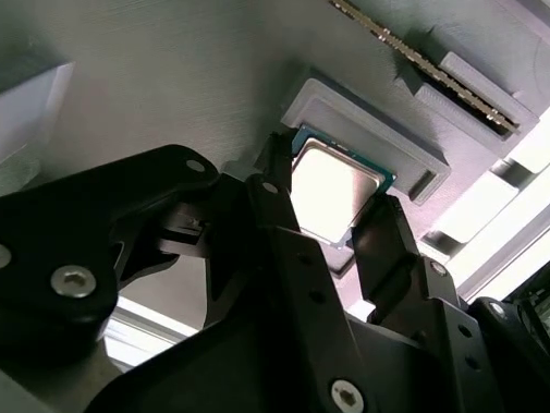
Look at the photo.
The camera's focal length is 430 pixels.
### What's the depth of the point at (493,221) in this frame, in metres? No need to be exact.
0.17 metres

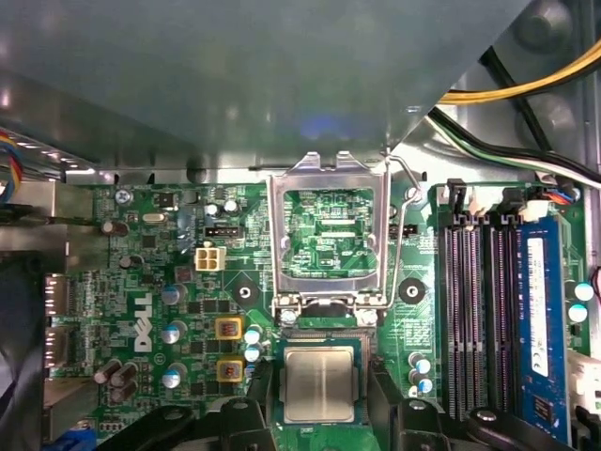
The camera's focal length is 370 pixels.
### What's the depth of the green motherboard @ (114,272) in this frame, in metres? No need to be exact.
0.17 metres

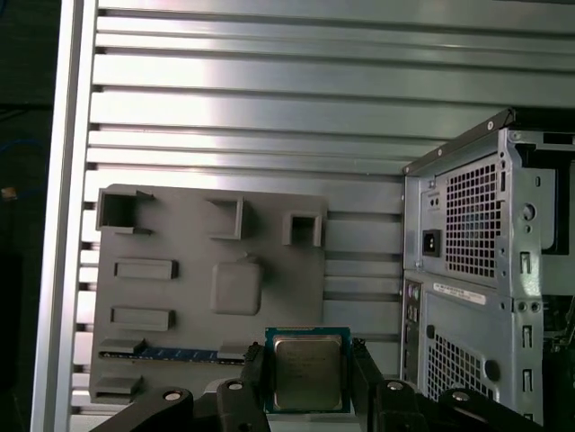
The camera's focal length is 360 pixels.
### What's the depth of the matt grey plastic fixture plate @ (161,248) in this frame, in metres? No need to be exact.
0.34 metres

